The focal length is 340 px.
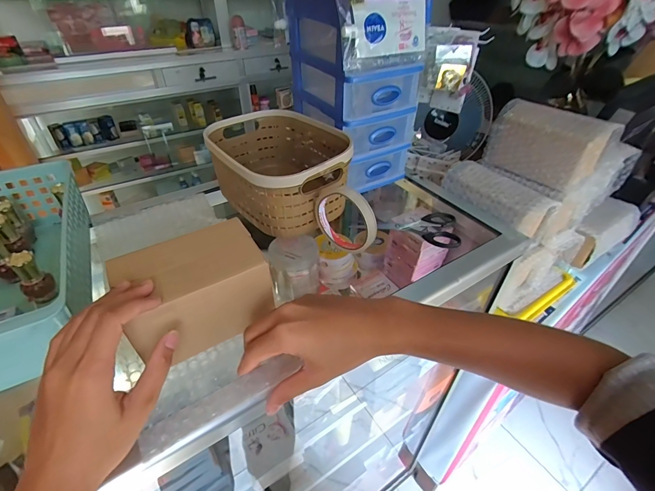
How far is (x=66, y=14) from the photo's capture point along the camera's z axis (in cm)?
145.6

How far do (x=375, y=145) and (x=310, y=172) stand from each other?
153 mm

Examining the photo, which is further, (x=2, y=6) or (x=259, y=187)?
(x=2, y=6)

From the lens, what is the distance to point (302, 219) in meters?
0.46

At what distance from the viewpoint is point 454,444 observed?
0.98 metres

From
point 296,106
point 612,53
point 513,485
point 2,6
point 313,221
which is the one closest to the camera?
point 313,221

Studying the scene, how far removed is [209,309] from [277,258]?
0.923 feet

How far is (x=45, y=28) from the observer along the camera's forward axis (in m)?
1.36

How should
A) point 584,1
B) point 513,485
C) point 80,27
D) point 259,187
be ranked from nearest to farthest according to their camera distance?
point 259,187
point 584,1
point 513,485
point 80,27

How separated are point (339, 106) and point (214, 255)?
278 millimetres

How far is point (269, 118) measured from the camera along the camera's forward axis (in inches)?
22.24

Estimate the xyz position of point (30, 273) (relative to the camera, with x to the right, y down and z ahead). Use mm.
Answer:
(-311, 29, 358)

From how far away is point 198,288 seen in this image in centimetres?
30.3

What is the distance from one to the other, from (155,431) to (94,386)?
0.269ft

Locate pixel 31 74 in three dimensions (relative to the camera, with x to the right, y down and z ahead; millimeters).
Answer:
(-1169, -675, 1351)

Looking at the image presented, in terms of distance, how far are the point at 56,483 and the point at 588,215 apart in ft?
2.51

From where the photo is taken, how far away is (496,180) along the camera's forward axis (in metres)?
0.55

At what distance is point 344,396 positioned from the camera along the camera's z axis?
661mm

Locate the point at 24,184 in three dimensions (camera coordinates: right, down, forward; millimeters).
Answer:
(-399, -80, 450)

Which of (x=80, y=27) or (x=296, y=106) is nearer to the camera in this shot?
(x=296, y=106)

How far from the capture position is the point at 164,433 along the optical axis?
27.9 cm

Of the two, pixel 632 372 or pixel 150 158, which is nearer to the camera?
pixel 632 372

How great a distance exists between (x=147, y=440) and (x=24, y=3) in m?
1.76
